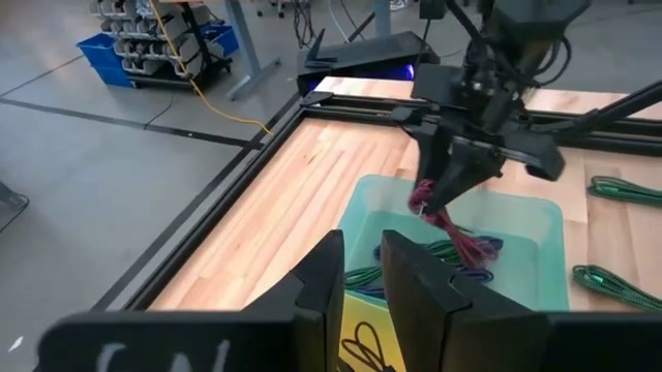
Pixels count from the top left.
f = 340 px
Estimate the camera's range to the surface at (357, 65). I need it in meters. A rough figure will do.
1.29 m
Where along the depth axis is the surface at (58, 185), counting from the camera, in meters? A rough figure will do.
2.26 m
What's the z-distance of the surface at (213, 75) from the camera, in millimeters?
3087 mm
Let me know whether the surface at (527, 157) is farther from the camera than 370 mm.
no
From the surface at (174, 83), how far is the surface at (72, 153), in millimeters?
990 mm
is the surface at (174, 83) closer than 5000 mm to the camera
yes
